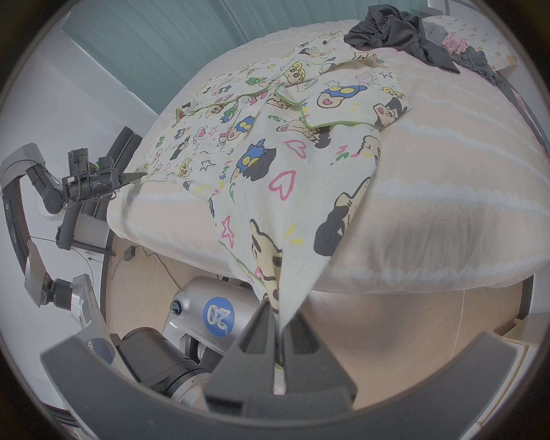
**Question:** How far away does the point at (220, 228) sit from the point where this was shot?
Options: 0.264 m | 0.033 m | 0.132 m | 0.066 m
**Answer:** 0.132 m

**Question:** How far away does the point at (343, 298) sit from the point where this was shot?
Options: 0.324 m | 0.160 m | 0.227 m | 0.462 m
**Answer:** 0.462 m

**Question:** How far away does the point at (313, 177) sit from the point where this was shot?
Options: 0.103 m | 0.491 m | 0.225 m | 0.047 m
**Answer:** 0.103 m

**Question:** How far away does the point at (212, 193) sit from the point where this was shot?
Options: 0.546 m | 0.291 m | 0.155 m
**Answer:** 0.155 m

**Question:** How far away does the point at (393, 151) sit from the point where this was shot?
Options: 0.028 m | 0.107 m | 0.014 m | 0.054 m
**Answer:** 0.107 m

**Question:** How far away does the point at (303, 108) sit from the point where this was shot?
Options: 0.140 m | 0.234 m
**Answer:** 0.140 m

